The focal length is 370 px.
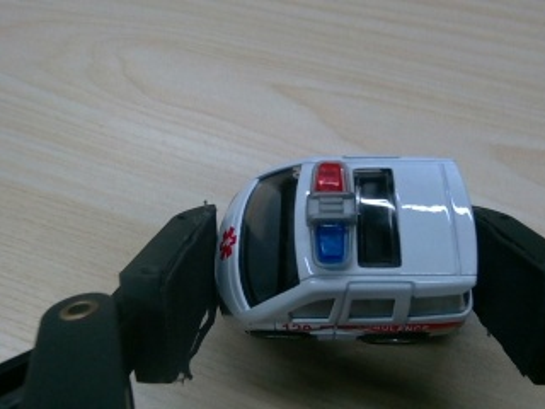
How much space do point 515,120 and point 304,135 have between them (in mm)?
82

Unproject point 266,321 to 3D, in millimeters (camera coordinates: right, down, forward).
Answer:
(-1, 23, 74)

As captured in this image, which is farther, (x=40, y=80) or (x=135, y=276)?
(x=40, y=80)

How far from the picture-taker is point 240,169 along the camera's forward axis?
0.442ft

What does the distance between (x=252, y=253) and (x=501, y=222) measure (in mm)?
54

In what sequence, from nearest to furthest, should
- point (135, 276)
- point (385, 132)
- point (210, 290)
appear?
1. point (135, 276)
2. point (210, 290)
3. point (385, 132)

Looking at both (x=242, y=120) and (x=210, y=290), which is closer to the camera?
(x=210, y=290)

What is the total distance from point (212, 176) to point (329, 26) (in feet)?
0.29

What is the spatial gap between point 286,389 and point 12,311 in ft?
0.28

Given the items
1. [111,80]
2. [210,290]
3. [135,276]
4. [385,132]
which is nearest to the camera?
[135,276]

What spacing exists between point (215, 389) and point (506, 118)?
0.14 meters

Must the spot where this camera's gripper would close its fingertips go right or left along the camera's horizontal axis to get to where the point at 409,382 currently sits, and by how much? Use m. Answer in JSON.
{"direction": "right", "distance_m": 0.020}

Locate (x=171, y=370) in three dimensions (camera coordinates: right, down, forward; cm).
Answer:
(-1.7, 2.9, 6.6)

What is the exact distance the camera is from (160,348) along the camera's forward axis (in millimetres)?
65

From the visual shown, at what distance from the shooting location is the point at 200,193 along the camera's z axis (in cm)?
13.2

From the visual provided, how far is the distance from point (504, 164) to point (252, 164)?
91 millimetres

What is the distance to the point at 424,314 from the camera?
69 millimetres

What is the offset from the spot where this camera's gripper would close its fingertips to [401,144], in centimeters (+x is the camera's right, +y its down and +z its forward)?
(2.9, -2.9, 2.3)

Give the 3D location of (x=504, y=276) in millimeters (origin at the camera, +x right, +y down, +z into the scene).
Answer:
(46, 14, 69)

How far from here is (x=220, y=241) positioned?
0.09 meters

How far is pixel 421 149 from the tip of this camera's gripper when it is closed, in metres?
0.05

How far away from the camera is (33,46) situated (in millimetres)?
171

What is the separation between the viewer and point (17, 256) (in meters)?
0.13

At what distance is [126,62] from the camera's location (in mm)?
162

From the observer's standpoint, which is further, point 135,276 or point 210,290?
point 210,290

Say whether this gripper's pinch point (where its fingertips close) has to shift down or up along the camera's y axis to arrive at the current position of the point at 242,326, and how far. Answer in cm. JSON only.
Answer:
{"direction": "down", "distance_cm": 1.9}

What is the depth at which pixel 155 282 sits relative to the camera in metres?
0.06
